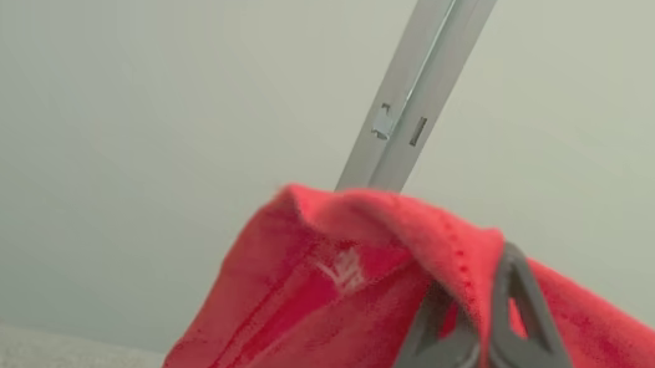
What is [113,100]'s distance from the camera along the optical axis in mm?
622

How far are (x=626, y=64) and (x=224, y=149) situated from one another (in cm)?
44.1

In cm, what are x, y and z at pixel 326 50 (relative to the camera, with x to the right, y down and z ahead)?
(0.2, -12.9, 61.1)

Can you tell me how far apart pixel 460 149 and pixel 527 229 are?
0.469 ft

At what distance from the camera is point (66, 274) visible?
69.8 cm

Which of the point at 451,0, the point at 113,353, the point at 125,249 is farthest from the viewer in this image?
the point at 125,249

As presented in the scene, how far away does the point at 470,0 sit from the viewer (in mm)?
603

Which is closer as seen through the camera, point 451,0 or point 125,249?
point 451,0

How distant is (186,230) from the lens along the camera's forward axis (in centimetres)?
68.7

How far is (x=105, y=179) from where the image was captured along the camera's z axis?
0.656 meters

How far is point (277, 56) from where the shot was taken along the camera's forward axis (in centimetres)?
61.2

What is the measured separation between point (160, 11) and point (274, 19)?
0.320 feet

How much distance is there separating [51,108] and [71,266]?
0.171 m

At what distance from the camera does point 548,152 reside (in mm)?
679

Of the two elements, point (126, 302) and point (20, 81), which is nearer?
point (20, 81)

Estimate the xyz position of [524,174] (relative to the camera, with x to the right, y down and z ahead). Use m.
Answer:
(0.230, -0.013, 0.691)

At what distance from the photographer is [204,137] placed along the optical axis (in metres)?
0.644

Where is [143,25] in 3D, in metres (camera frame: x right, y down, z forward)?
(-0.158, -0.140, 0.595)

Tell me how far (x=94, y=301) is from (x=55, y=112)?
21.3 centimetres

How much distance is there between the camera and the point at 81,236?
0.682m

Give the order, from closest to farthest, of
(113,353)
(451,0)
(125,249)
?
1. (113,353)
2. (451,0)
3. (125,249)

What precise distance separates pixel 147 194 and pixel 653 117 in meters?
0.564
